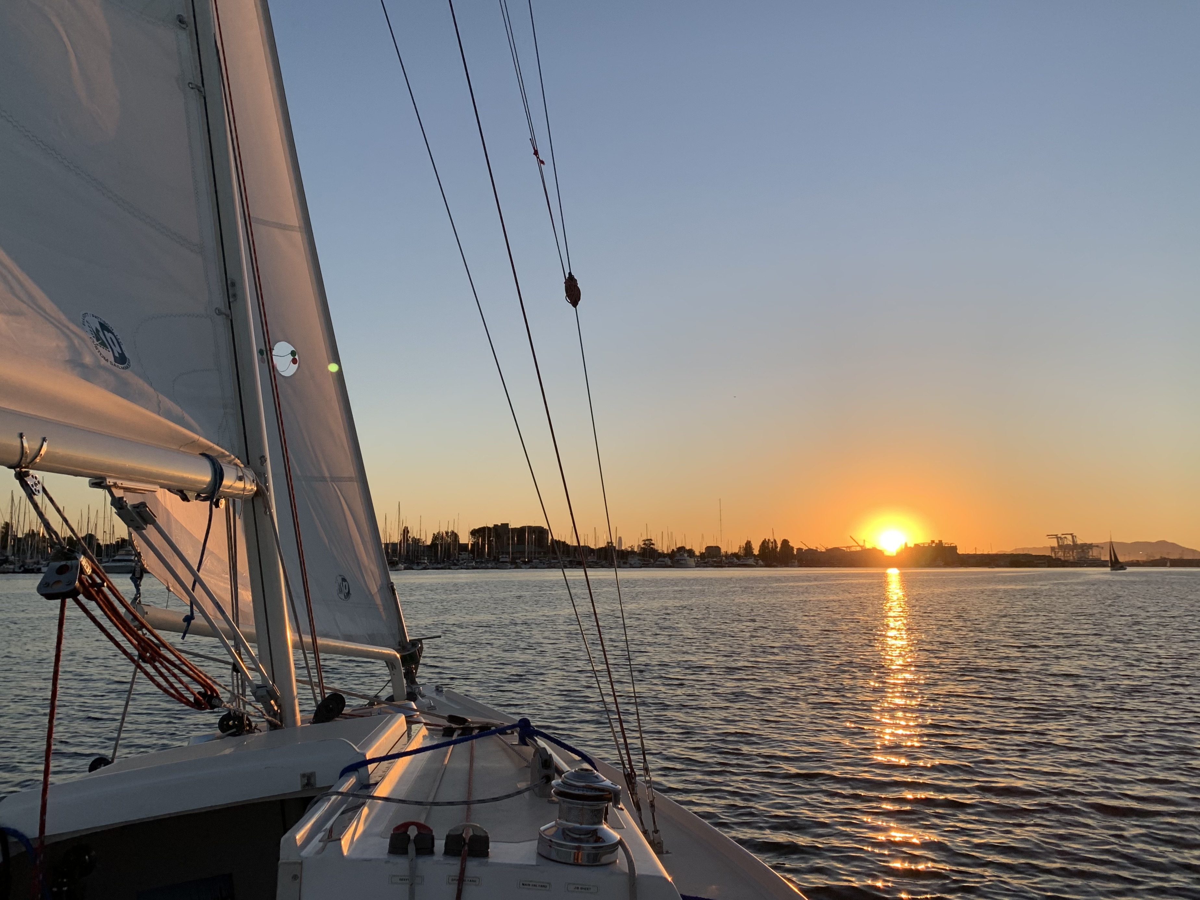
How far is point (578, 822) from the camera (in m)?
1.321
